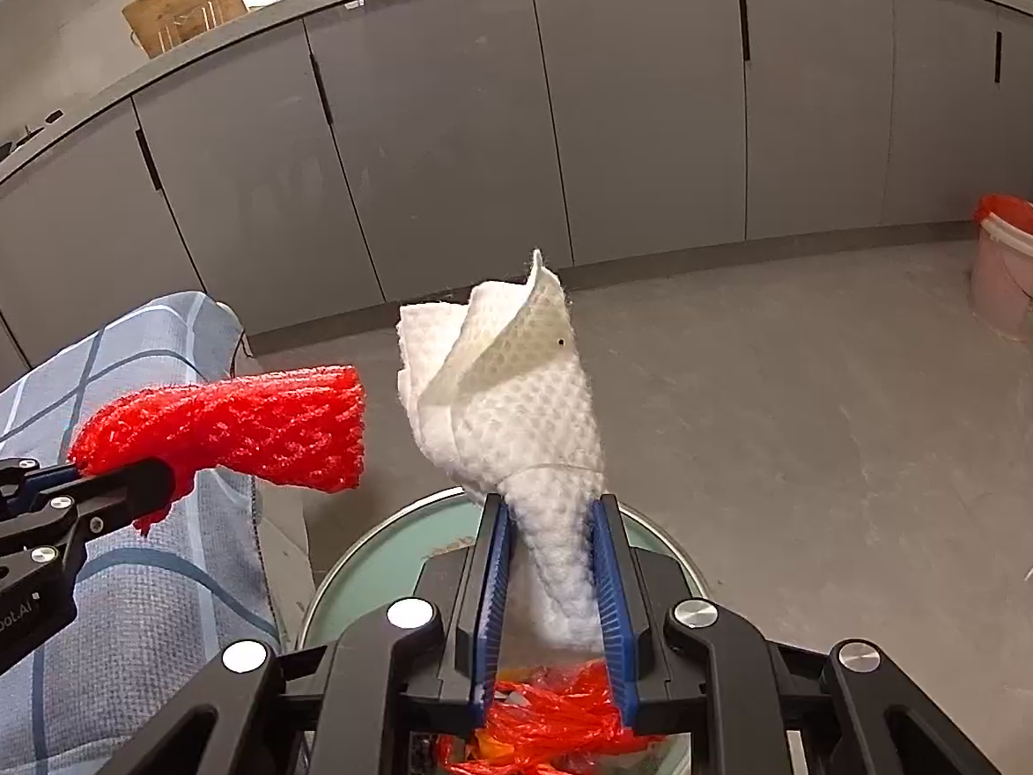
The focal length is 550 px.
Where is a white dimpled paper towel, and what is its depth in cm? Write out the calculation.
Location: (491, 385)
Opposite edges: (455, 480), (600, 442)
Span in pixels = sqrt((600 - 455)**2 + (480 - 442)**2) = 150 px
Physical span ~ 3.5 cm
Distance from the camera = focal length * physical span / span in pixels = 550 * 3.5 / 150 = 12.8 cm
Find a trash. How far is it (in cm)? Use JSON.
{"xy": [531, 767], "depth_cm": 24.2}
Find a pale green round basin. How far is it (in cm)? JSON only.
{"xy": [384, 564], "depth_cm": 30.1}
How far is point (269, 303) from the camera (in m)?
1.131
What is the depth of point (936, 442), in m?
0.739
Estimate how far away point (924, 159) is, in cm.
104.5
